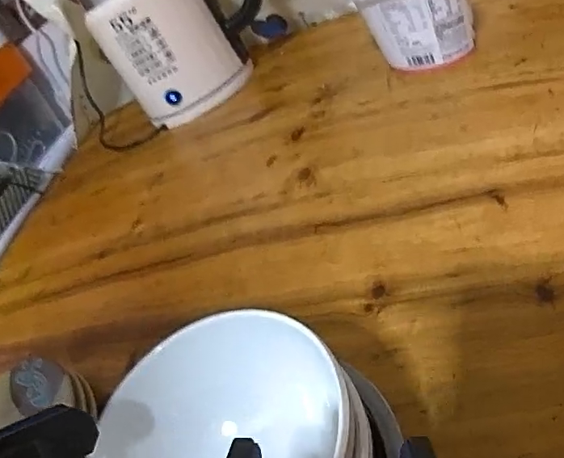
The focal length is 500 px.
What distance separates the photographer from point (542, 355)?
0.196 meters

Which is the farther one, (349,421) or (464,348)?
(464,348)

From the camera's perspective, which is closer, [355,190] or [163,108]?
[355,190]

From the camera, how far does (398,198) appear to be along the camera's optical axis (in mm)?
314

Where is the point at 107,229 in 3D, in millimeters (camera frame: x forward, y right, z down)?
(480, -176, -4)

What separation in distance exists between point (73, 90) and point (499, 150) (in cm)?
63.1

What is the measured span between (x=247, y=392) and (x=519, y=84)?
31.5cm

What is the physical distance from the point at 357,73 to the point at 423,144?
161 mm

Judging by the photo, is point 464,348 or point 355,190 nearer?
point 464,348

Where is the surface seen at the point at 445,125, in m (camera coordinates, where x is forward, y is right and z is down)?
(0.349, 0.118, -0.080)

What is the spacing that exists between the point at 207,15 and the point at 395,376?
1.527ft

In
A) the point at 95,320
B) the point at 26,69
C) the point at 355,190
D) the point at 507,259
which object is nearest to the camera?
the point at 507,259

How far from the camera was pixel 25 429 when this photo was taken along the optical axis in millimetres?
150

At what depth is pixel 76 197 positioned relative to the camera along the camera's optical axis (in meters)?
0.591

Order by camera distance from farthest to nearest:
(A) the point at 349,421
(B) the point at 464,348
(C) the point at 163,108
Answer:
(C) the point at 163,108
(B) the point at 464,348
(A) the point at 349,421

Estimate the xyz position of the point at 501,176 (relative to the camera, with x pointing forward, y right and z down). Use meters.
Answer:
(0.288, 0.134, -0.037)

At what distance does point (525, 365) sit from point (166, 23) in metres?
0.485

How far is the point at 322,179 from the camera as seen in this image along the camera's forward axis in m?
0.366

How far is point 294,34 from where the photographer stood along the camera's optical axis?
64.8 cm

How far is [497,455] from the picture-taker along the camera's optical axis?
174 mm

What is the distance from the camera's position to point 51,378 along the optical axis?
304mm

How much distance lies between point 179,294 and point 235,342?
0.168 metres

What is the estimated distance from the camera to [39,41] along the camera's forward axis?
79.3 cm
